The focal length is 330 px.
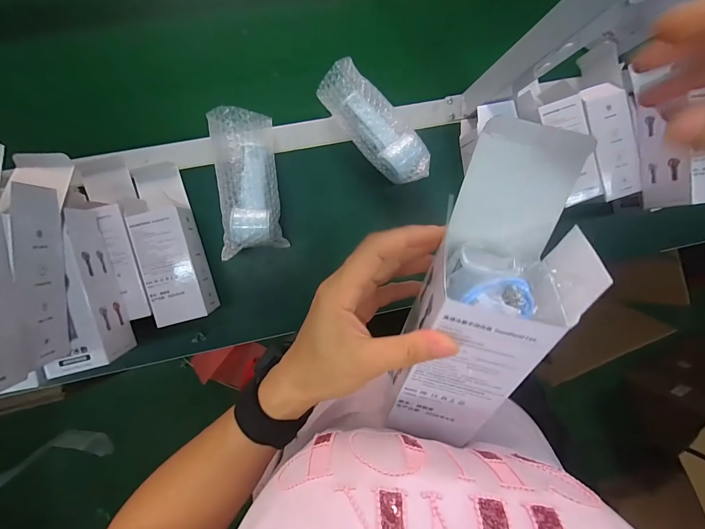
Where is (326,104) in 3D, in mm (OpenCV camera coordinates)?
(-40, -246, 510)

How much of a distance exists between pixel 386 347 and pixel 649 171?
55.7 cm

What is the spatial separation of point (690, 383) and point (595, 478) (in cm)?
57.5

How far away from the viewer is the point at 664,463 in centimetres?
134.2

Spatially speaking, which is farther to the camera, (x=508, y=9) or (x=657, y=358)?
(x=657, y=358)

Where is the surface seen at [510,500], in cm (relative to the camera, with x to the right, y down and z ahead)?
(8.1, 12.1, 17.0)

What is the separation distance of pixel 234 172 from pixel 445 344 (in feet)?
1.30

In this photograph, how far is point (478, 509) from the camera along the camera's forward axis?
16.5 cm

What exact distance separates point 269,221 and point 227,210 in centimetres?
6.1

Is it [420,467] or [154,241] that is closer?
[420,467]

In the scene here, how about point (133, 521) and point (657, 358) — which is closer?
point (133, 521)

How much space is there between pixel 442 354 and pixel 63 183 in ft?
1.51

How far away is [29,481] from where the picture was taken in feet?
4.44

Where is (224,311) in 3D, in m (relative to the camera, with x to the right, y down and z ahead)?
(-0.215, 0.079, 0.555)

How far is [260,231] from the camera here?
19.21 inches

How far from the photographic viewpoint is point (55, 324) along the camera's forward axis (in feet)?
1.23

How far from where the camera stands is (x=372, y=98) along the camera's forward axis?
0.48m

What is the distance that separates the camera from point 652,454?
1.37m

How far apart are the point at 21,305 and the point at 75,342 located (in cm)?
9.3

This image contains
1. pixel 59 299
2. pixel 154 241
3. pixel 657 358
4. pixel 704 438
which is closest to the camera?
pixel 59 299

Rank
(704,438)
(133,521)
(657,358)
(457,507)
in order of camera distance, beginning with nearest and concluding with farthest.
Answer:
1. (457,507)
2. (133,521)
3. (704,438)
4. (657,358)

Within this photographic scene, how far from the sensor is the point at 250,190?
47.7 cm

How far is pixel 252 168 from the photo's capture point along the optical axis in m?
0.48
